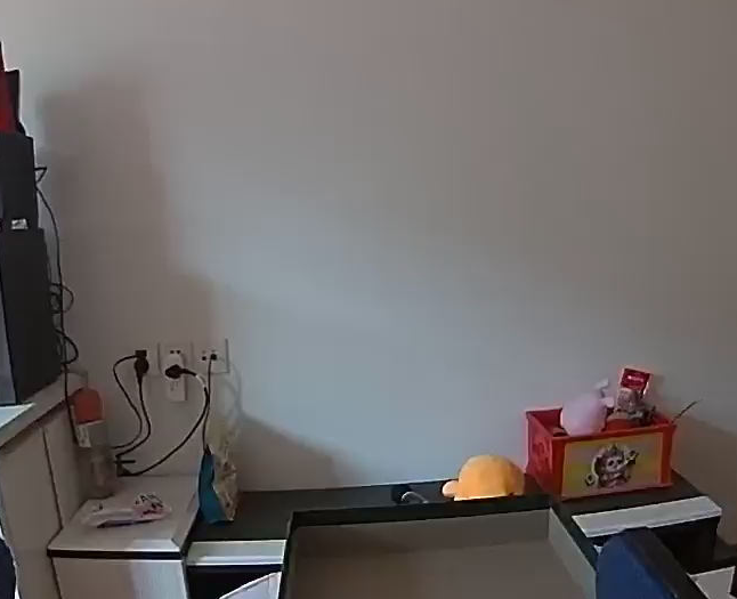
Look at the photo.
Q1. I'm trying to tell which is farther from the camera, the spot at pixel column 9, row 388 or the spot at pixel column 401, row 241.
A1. spot at pixel column 401, row 241

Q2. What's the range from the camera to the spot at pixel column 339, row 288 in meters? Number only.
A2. 1.70

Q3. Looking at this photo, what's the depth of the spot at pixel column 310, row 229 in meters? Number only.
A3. 1.68

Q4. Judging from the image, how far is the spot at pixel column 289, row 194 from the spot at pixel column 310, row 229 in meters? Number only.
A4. 0.10

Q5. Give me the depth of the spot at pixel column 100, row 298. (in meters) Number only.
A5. 1.66

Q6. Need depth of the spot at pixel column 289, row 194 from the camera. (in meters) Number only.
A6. 1.67

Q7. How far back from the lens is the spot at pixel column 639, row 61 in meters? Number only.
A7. 1.70

